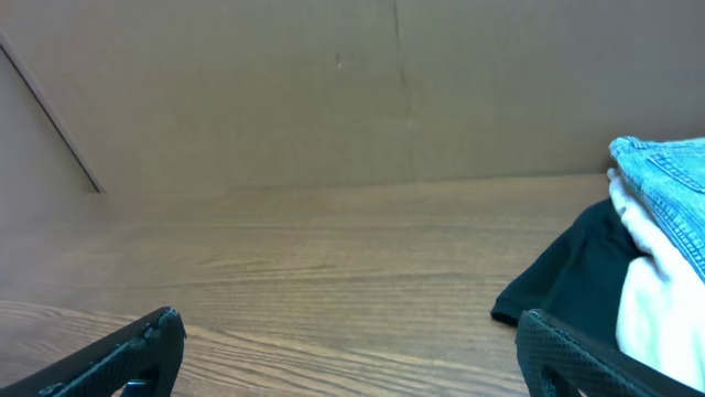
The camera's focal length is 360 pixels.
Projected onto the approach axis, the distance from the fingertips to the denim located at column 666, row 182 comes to ten inches.
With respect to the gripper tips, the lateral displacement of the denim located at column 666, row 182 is twelve inches to the right.
